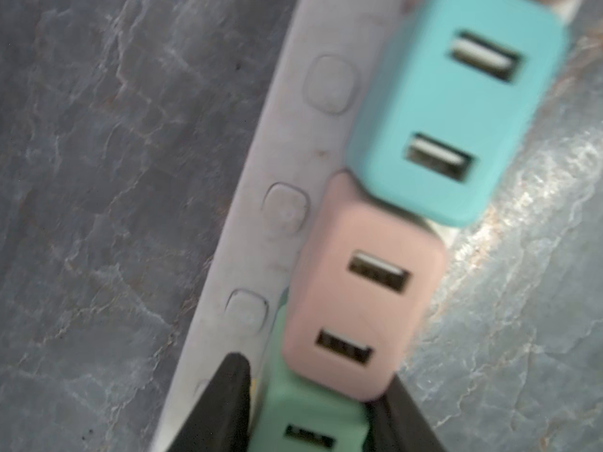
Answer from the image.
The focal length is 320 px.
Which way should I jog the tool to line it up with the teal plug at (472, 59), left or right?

Right.

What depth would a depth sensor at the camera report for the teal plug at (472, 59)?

5.3 cm.

